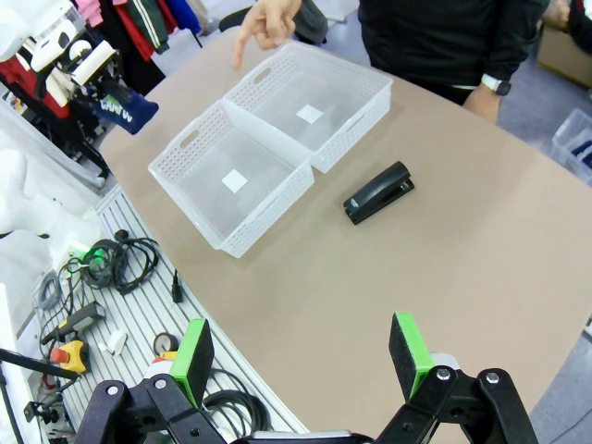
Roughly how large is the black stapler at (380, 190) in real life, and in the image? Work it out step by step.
Physical span ≈ 11.5 cm
Endpoints: (346, 212), (409, 173)
Span in pixels = √((409 - 346)² + (212 - 173)²) = 74 px
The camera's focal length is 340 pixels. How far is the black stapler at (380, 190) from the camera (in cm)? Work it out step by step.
Depth = focal length × physical span / span in pixels = 340 × 11.5 / 74 = 52.8 cm
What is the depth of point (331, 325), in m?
0.473
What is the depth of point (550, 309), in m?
0.376
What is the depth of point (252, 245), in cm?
57.1
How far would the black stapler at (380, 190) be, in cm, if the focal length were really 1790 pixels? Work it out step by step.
Depth = focal length × physical span / span in pixels = 1790 × 11.5 / 74 = 278.2 cm
